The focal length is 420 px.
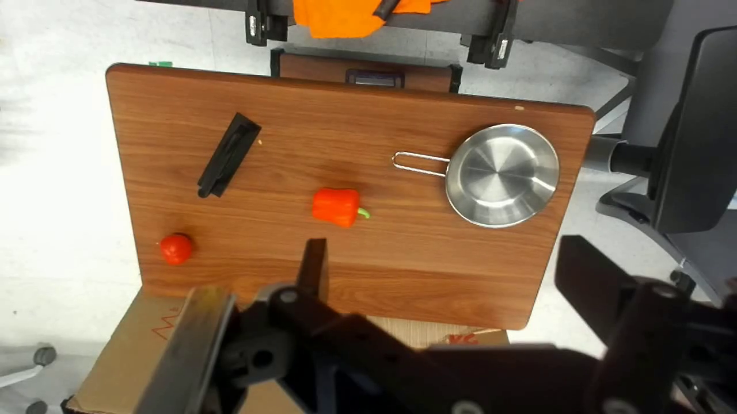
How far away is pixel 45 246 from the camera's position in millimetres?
1549

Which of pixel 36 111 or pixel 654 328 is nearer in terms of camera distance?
pixel 654 328

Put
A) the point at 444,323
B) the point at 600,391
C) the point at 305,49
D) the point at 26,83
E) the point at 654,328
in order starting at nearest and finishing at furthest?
the point at 600,391
the point at 654,328
the point at 444,323
the point at 305,49
the point at 26,83

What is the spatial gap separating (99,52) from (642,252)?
1.83 metres

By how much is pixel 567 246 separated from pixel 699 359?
0.05 metres

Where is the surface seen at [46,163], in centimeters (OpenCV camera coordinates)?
(-105.0, -14.5, 138.2)

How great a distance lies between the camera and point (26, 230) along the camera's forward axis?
1.52 meters

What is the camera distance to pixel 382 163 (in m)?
0.54

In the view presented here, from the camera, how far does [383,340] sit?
90 millimetres

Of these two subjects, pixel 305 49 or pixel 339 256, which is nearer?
pixel 339 256

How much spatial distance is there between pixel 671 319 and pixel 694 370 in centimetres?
2.8

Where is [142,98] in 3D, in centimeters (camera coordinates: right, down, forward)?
(-27.5, -13.4, 51.6)

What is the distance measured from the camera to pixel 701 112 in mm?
485

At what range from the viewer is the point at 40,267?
159.6cm

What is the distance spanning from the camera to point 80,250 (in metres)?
1.54

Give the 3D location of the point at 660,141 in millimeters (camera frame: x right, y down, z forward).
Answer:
(368, -82, 531)

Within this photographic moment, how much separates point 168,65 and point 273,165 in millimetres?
885

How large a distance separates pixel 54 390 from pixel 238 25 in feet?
6.03

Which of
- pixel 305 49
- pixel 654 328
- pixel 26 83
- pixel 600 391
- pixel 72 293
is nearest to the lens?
pixel 600 391

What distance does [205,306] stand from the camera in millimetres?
107

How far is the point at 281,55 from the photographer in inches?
44.96

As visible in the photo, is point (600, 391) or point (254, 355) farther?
point (254, 355)

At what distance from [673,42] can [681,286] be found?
1210mm
